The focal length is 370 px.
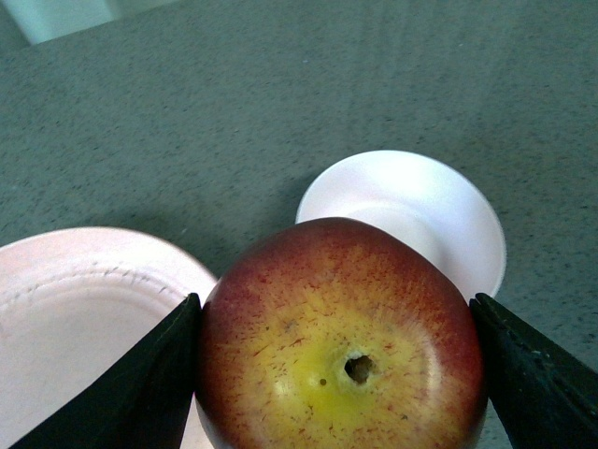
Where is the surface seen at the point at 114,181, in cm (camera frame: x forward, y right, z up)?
(29.3, -14.5, 3.9)

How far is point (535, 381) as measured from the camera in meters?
0.073

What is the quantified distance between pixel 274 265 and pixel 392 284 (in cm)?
2.7

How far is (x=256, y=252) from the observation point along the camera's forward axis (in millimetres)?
93

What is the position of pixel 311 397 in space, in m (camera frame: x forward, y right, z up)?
(0.074, 0.003, -0.033)

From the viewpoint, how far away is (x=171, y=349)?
0.252 ft

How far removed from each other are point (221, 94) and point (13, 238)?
0.204 m

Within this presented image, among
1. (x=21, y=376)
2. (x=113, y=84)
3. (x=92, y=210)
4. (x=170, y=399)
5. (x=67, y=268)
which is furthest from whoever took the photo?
(x=113, y=84)

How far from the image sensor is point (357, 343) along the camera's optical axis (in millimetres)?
77

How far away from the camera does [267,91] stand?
0.346m

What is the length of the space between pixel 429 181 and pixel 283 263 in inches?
7.47

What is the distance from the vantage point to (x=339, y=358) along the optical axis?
7.6 cm

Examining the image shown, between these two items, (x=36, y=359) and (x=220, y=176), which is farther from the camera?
(x=220, y=176)

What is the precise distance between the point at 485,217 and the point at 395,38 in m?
0.250

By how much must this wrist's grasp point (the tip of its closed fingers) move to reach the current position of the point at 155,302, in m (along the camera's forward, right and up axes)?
(0.135, -0.100, -0.025)

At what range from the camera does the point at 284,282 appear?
82mm

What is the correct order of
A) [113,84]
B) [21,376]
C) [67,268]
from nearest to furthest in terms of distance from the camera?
[21,376] < [67,268] < [113,84]

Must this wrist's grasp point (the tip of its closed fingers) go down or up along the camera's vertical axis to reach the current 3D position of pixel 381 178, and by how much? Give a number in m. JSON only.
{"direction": "up", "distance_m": 0.057}

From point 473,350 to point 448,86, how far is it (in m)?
0.326

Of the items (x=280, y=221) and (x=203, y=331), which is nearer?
(x=203, y=331)

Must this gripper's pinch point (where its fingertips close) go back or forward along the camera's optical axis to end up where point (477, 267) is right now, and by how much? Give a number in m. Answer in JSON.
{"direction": "forward", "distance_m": 0.118}

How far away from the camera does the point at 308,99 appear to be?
34.0 cm

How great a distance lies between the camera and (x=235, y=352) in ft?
0.258

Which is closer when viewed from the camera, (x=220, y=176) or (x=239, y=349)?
(x=239, y=349)

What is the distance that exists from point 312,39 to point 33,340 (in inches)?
14.04

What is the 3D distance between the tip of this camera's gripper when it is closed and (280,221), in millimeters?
175

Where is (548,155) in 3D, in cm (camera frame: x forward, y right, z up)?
(30.3, 20.6, 6.1)
